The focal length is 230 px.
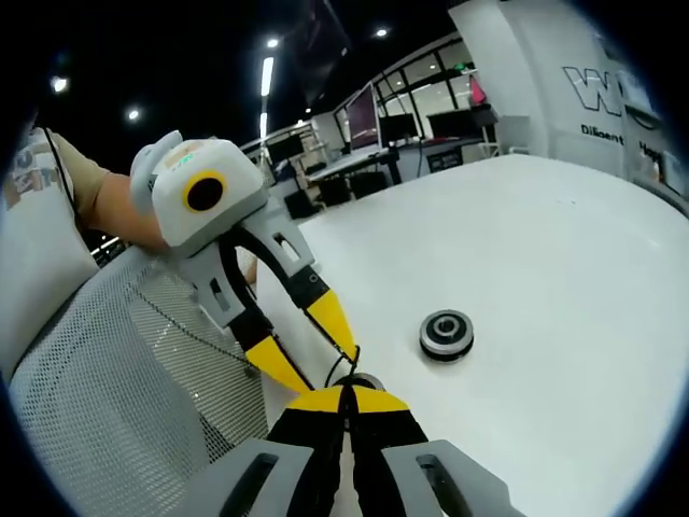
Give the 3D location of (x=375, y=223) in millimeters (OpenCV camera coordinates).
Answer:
(51, -91, 415)

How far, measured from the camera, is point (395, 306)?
22.1 centimetres

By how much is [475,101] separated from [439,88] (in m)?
1.16

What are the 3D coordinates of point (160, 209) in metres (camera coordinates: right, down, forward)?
(-0.106, -0.036, 0.093)

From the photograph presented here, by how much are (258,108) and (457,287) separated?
380.0 cm

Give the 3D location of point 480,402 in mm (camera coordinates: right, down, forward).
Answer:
(88, 85, 114)

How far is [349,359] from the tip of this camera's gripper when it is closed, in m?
0.01

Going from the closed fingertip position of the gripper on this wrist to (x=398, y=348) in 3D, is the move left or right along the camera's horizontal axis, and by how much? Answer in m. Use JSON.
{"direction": "right", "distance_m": 0.038}

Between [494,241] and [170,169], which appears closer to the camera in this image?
[170,169]

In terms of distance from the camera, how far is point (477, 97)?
1262 mm

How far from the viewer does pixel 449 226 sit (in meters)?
0.32

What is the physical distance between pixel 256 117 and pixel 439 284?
13.074 feet

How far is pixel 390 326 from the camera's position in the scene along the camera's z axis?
0.660 ft

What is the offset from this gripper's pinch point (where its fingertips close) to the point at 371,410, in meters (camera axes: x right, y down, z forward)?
(0.006, -0.007, -0.047)

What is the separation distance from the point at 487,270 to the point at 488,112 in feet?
6.48

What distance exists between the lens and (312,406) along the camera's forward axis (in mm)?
82

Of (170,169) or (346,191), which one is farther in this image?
(346,191)

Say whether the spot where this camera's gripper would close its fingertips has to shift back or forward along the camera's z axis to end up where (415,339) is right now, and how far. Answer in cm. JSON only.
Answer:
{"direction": "forward", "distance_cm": 5.4}

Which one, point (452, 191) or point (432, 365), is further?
point (452, 191)

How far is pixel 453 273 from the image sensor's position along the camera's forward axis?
230 mm

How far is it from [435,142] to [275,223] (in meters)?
1.78

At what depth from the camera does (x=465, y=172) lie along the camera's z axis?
55.3 cm

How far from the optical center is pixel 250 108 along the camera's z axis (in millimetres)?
2521

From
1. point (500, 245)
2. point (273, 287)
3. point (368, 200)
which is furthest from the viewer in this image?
point (368, 200)

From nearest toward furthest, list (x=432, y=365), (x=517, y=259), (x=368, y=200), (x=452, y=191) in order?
1. (x=432, y=365)
2. (x=517, y=259)
3. (x=452, y=191)
4. (x=368, y=200)

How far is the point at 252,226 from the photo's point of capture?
5.83 inches

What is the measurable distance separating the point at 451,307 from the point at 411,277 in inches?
2.63
